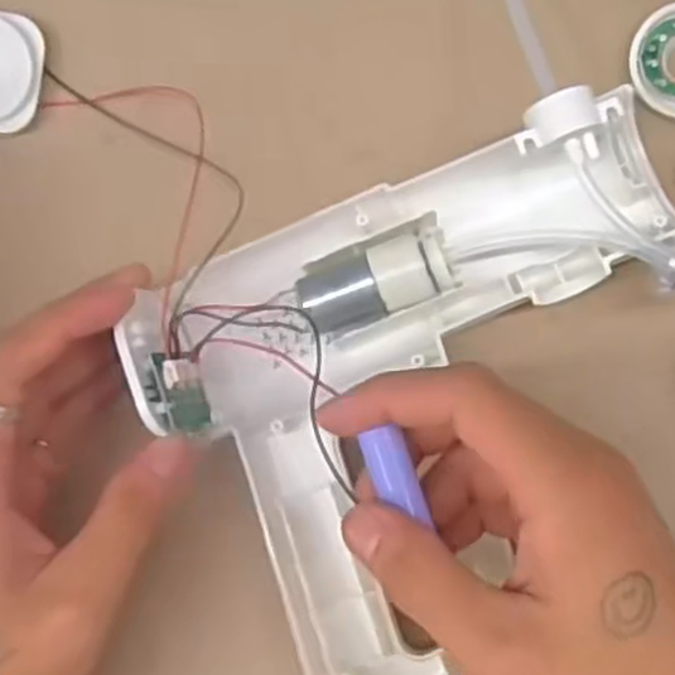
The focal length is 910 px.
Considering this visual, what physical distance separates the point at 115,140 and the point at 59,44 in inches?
1.75

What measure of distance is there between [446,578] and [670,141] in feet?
0.680

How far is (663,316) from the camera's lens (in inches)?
13.99

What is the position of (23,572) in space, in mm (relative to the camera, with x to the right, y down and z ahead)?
(-100, 75, 306)

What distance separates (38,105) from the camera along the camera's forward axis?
403 mm

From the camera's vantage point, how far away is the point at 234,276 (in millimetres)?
357

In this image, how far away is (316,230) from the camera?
1.182 feet

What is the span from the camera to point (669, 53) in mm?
362

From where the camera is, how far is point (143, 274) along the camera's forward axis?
14.01 inches

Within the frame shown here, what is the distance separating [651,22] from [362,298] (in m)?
0.165

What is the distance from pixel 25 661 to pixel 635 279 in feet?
0.848

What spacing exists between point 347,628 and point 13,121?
0.254 m

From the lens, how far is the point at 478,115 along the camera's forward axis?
1.210 ft

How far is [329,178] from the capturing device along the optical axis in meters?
0.374

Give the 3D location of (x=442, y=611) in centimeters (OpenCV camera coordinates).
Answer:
(3.0, 7.8, 25.9)

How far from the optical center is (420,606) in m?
0.265

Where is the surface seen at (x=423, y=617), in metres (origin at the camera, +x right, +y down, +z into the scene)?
(0.025, 0.081, 0.265)

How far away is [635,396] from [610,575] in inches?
5.12
